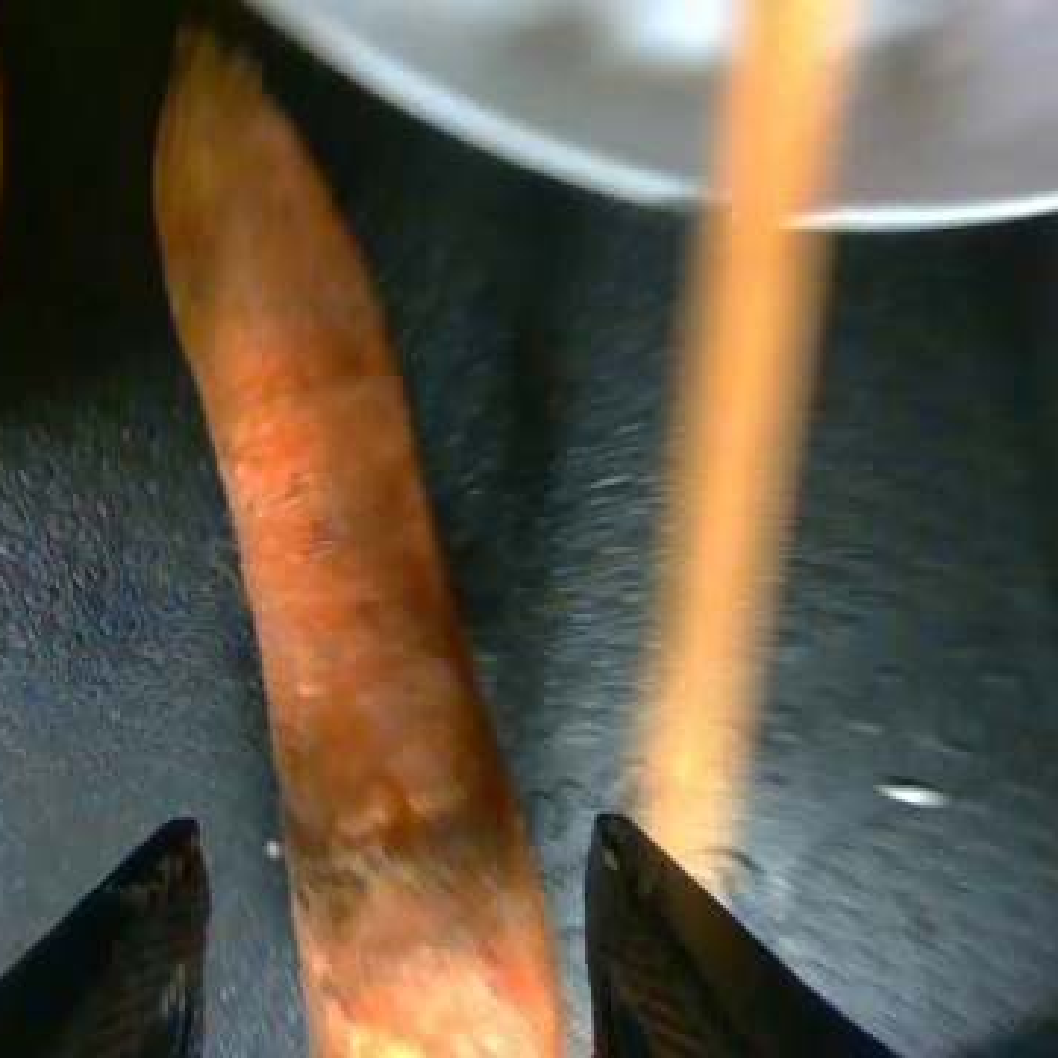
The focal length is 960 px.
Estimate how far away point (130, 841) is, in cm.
12.5
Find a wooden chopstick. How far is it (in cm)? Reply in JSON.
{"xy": [750, 295], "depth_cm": 11.1}
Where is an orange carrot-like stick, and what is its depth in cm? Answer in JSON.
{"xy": [424, 959], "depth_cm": 10.0}
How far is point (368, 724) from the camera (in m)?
0.098
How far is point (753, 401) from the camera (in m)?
0.114
